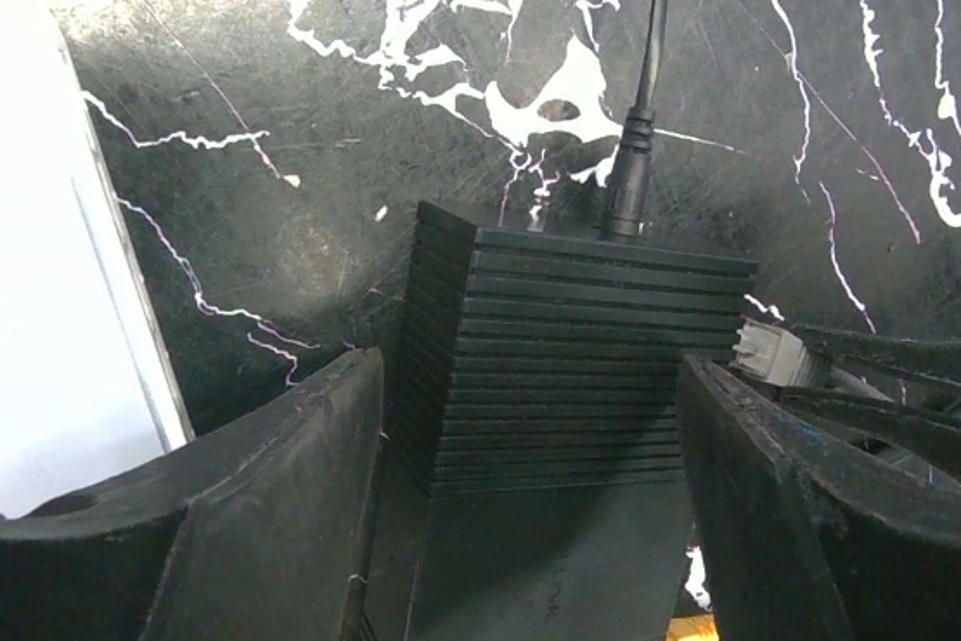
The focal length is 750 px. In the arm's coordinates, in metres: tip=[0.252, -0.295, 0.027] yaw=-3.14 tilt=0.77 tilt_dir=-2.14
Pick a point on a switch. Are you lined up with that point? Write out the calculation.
Switch: pixel (579, 359)
Where the gripper would land if it went straight down: (525, 368)
Gap right in the image ≈ 0.006 m
Gap up in the image ≈ 0.005 m
Image right, in the arm's axes = (cos(yaw), sin(yaw)) = (cos(-3.14), sin(-3.14)) = (-1.000, -0.002)
Image up, in the arm's axes = (-sin(yaw), cos(yaw)) = (0.002, -1.000)
Move = gap right × image right + gap up × image up = 0.006 × (-1.000, -0.002) + 0.005 × (0.002, -1.000) = (-0.006, -0.005) m
Goal = tip + move = (0.252, -0.295) + (-0.006, -0.005) = (0.246, -0.300) m
Distance to move = √((-0.006)² + (-0.005)²) = 0.008 m
Lined up (within 0.02 m)? 0.008 < 0.02, so yes
